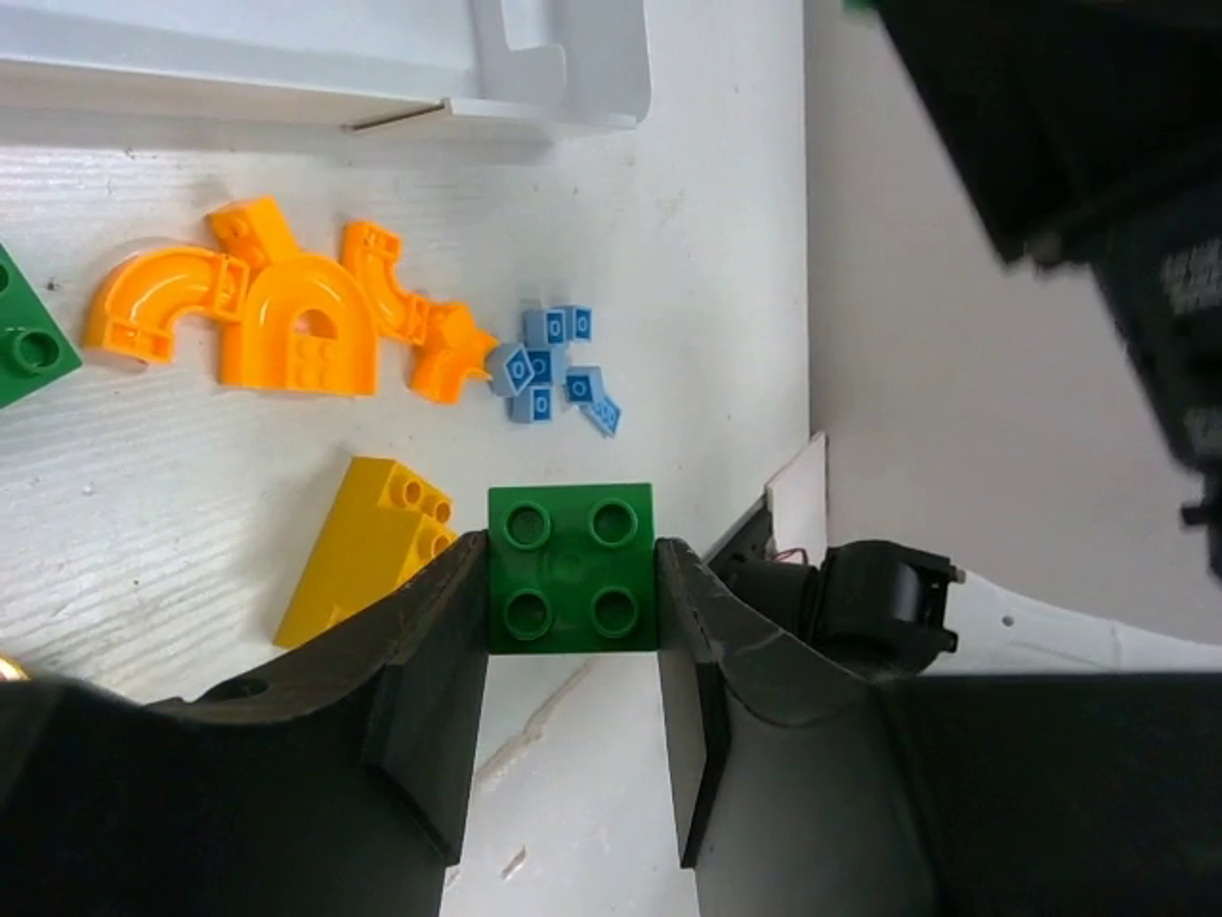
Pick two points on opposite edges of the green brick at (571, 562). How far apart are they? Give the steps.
True size ≈ 3.1 cm
Opposite edges: (569, 487), (574, 652)
Size in the image = √((574 − 569)² + (652 − 487)²) = 165 px
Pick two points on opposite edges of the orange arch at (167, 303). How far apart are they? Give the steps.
True size ≈ 2.9 cm
Opposite edges: (152, 361), (182, 247)
Size in the image = √((182 − 152)² + (361 − 247)²) = 118 px
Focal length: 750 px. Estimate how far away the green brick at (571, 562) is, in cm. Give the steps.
Distance = focal length × true size / size in the image = 750 × 3.1 / 165 = 14.1 cm
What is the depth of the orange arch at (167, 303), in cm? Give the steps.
Distance = focal length × true size / size in the image = 750 × 2.9 / 118 = 18.4 cm
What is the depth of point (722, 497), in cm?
54.4
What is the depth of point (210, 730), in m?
0.042
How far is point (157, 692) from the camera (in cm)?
19.1
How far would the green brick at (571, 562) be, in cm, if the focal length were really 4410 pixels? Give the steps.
Distance = focal length × true size / size in the image = 4410 × 3.1 / 165 = 82.9 cm
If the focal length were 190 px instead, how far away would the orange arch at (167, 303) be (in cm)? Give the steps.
Distance = focal length × true size / size in the image = 190 × 2.9 / 118 = 4.7 cm
